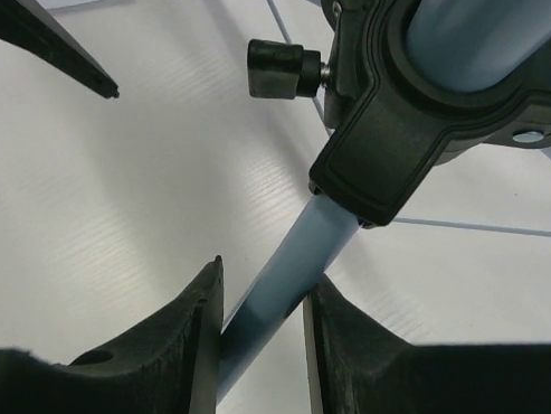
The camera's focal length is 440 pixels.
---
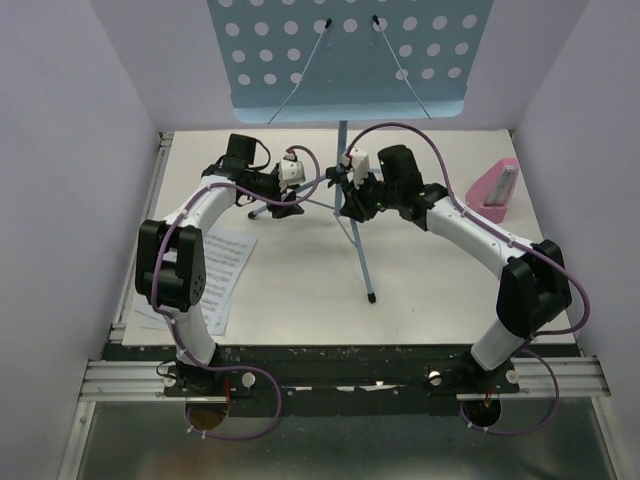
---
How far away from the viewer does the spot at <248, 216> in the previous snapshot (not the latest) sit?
30.8 cm
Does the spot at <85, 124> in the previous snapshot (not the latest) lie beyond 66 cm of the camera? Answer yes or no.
no
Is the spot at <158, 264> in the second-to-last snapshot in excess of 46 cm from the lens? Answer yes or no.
no
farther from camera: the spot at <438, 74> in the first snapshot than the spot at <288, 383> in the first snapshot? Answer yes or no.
no
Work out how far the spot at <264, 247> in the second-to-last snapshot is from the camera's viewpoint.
30.5 cm
